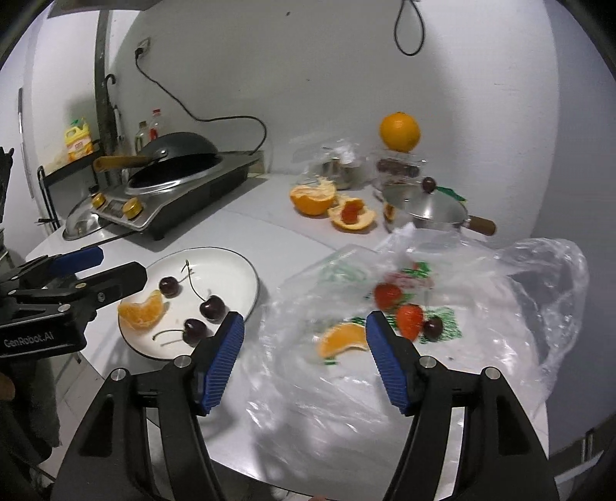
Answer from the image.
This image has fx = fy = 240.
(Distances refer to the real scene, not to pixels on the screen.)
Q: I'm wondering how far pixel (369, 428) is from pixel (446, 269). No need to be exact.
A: 186 millimetres
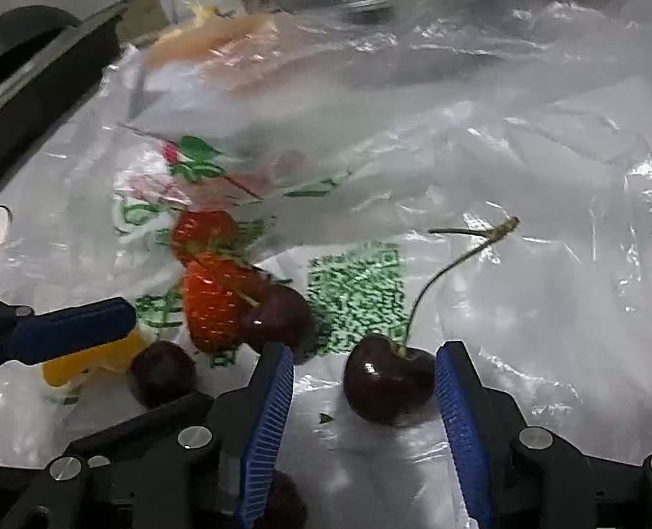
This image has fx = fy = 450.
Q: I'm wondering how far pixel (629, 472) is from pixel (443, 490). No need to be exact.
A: 68 millimetres
